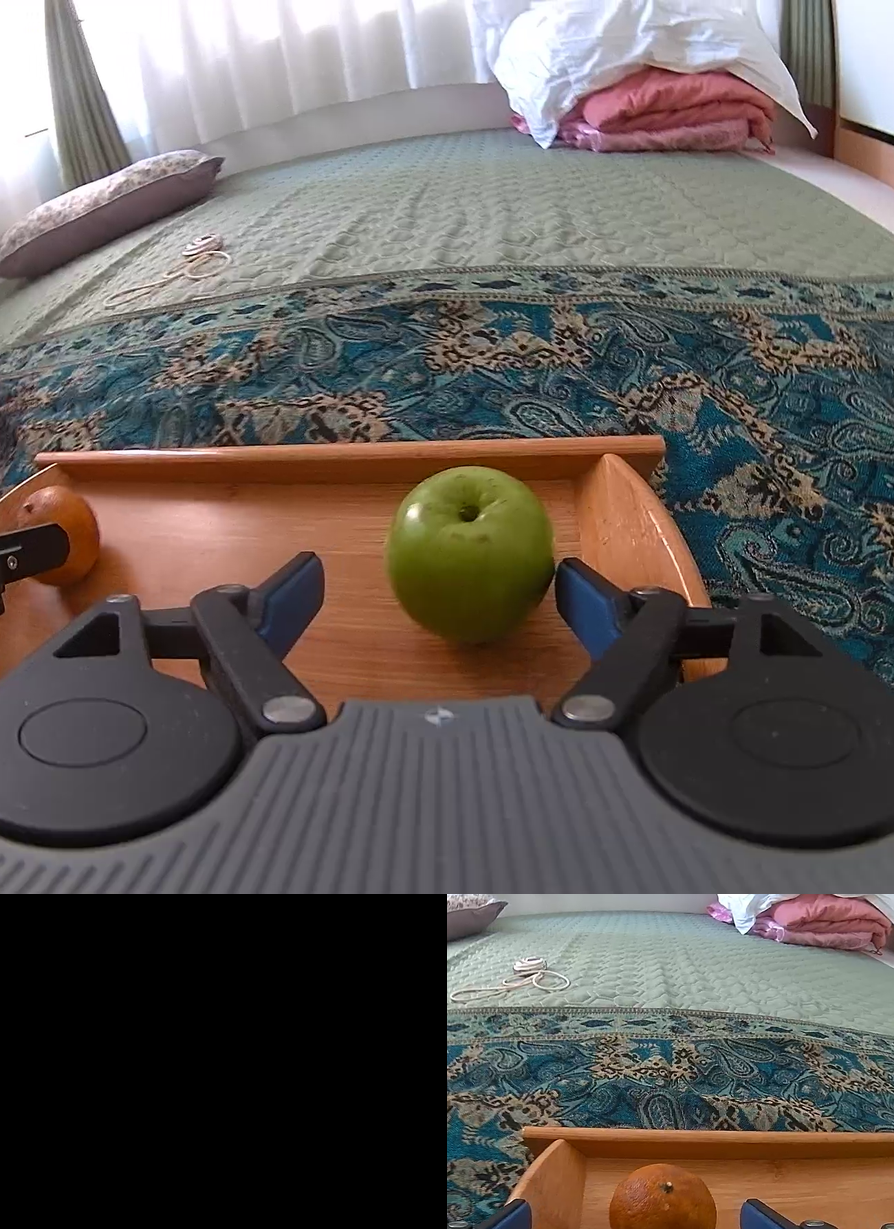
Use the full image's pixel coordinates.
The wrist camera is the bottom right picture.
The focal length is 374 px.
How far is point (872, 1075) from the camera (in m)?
0.369
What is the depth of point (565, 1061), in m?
0.350
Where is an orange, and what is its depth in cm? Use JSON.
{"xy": [663, 1215], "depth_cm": 16.0}
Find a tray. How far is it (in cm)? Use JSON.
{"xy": [740, 1143], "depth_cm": 23.9}
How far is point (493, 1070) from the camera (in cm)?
33.2
